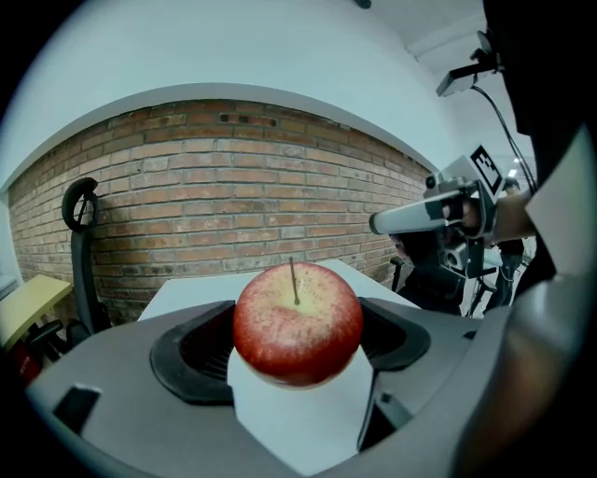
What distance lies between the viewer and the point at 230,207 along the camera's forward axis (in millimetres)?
470

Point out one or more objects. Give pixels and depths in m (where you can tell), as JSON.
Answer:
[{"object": "apple", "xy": [297, 321], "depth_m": 0.058}, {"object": "brick wall", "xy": [233, 196], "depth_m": 0.466}, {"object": "black stand", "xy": [80, 233]}]

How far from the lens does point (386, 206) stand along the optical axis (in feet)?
2.608

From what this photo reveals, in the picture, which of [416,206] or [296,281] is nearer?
[296,281]

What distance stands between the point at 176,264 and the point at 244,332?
56.6 centimetres

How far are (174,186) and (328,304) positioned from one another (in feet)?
1.881

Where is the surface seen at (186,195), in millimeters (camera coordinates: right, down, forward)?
(-387, -142, 396)

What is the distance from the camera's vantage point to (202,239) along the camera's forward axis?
1.478 feet

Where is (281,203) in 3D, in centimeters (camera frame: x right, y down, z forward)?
(-7.1, -13.0, 54.1)

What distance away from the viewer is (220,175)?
16.95 inches

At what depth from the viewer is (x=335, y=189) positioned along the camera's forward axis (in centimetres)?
62.0

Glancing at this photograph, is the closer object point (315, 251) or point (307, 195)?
point (307, 195)

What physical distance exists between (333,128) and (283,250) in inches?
23.77

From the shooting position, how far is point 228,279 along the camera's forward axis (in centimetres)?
48.4

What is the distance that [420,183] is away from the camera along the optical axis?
944 mm

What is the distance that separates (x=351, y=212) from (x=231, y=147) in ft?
1.964

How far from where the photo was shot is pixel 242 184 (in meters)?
0.469

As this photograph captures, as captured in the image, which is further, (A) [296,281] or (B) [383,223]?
(B) [383,223]
